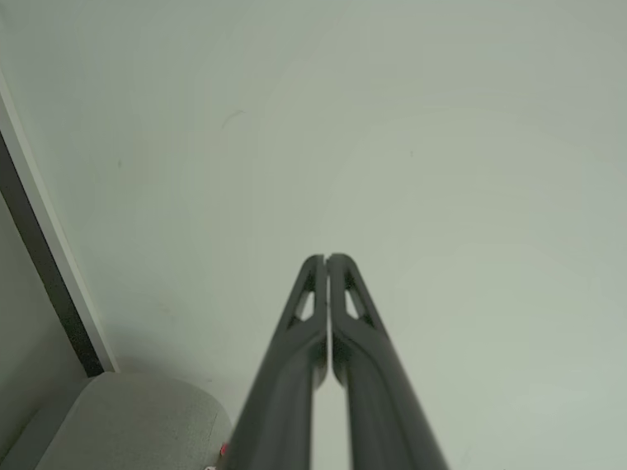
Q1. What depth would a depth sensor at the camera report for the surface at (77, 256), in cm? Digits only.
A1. 68.2

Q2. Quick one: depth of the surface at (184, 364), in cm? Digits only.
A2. 82.0

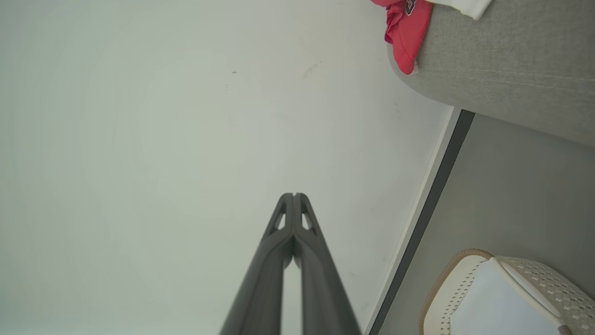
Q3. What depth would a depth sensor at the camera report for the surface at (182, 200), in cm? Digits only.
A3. 61.7

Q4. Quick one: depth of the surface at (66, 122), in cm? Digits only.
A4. 50.0

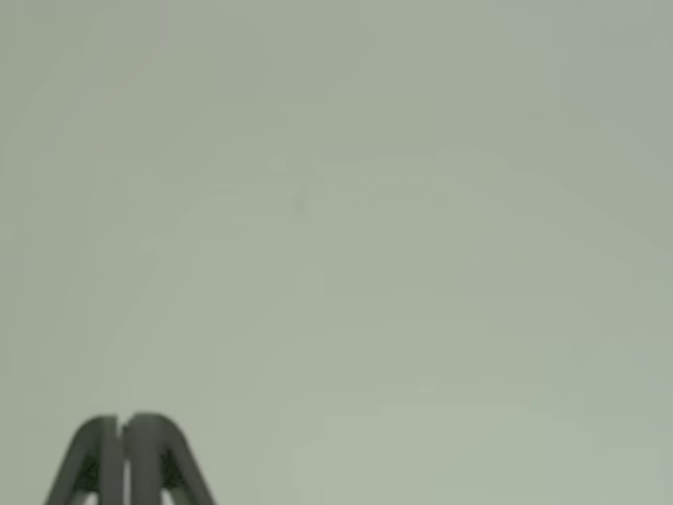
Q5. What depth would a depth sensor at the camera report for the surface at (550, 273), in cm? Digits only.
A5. 64.5

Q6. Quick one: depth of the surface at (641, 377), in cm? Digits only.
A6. 69.6

